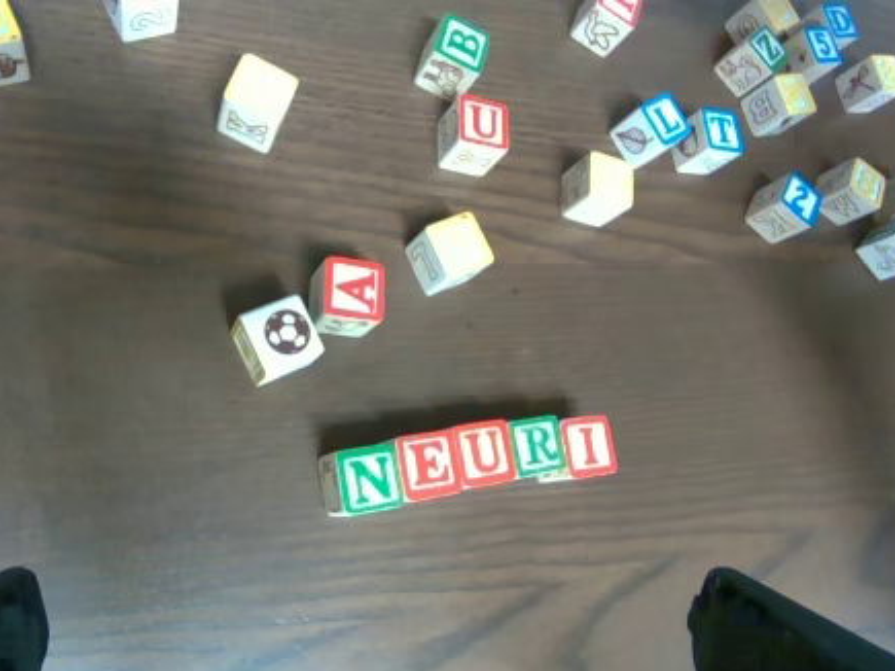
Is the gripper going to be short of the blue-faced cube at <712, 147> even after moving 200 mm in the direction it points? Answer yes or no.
Yes
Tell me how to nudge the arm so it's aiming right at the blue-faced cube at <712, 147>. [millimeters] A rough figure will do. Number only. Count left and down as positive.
[-223, -15]
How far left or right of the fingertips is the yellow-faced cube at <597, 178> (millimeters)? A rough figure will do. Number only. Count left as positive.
-135
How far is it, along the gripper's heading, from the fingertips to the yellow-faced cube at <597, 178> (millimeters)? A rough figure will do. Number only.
325
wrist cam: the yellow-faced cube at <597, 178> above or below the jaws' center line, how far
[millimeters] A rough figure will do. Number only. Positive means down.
-3
